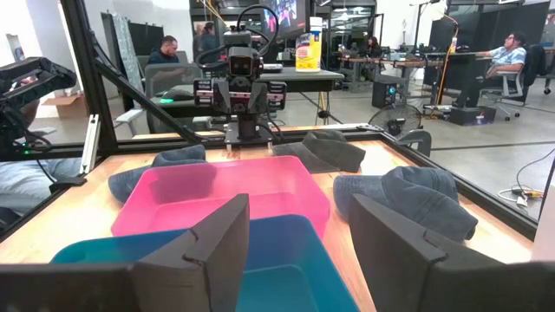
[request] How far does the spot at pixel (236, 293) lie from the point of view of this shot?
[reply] That's 8.3 centimetres.
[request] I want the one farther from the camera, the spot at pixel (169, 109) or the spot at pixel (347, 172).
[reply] I'd go with the spot at pixel (169, 109).
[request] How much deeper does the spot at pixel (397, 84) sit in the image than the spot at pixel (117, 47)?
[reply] Just about 68.1 centimetres.
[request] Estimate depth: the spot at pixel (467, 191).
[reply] The camera is 47.7 centimetres from the spot at pixel (467, 191).
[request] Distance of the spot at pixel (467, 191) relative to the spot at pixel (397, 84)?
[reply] Around 394.7 centimetres, point to point.
